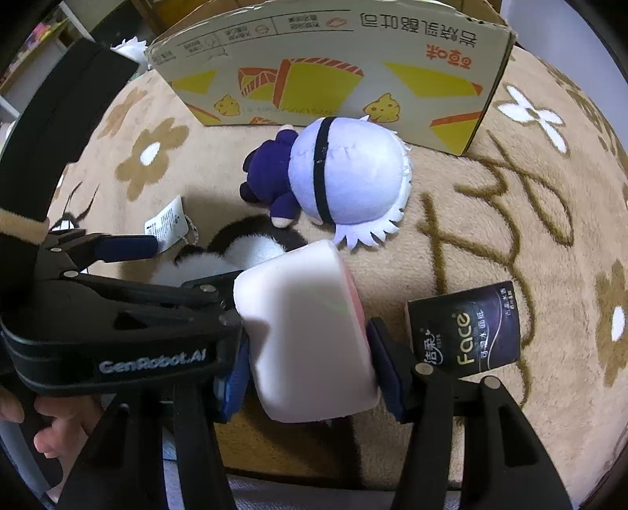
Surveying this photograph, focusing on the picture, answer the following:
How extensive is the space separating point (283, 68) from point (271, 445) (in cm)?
24.1

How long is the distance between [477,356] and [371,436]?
0.078m

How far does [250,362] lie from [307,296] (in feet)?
0.119

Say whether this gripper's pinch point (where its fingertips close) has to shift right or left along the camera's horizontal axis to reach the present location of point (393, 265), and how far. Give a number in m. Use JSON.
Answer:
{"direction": "right", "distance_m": 0.045}

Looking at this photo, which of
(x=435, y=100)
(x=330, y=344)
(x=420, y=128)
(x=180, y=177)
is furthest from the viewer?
(x=180, y=177)

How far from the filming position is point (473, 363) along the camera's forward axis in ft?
0.306

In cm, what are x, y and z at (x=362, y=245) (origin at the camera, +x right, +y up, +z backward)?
(2.9, 0.9, -14.2)

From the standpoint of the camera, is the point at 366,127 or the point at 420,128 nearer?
the point at 366,127

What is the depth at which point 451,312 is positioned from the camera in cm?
10.4

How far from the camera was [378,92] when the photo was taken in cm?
11.7

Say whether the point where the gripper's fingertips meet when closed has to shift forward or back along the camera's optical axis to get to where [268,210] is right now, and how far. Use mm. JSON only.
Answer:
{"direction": "forward", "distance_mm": 31}

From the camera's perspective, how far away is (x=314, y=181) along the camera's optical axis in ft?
0.375

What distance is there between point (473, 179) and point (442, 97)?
0.206 ft

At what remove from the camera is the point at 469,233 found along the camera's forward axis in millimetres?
128

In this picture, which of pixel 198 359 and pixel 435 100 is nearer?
pixel 198 359

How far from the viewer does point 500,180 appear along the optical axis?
0.420ft

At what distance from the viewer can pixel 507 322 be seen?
0.300 feet

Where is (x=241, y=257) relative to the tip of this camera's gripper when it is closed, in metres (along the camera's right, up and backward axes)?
(-0.049, 0.038, -0.027)

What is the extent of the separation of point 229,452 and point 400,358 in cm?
14.8

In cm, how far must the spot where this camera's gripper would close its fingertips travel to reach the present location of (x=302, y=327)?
4.3

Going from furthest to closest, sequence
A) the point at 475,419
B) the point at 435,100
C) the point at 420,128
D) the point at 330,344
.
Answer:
the point at 420,128, the point at 435,100, the point at 330,344, the point at 475,419

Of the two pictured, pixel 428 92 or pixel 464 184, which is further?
pixel 464 184

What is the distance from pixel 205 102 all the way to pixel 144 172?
10.8 cm

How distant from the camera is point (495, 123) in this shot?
13.8 cm

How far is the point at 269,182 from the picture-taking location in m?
0.133

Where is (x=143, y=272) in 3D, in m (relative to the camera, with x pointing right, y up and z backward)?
(-0.146, -0.010, -0.171)

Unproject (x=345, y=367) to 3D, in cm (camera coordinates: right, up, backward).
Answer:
(1.2, -4.0, -8.3)
